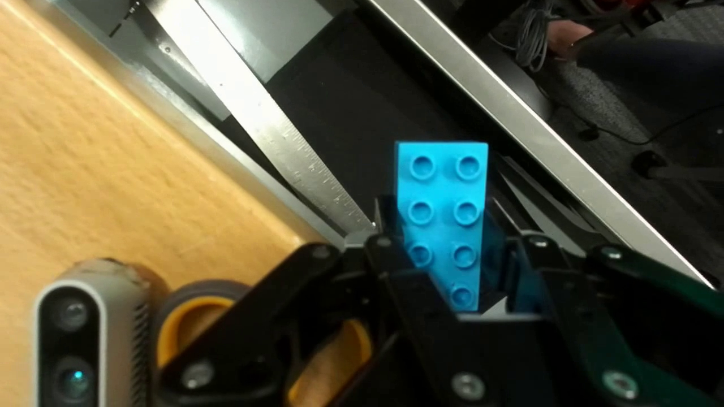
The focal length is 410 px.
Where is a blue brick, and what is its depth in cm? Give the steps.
Location: (441, 167)
Edges: (402, 225), (482, 226)
Size in the image = √((482 - 402)² + (226 - 225)²) = 80 px
True size ≈ 2.9 cm
Depth = focal length · true size / size in the image = 410 · 2.9 / 80 = 14.9 cm
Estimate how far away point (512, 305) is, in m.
0.14
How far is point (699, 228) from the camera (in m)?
1.14
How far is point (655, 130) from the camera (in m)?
1.10
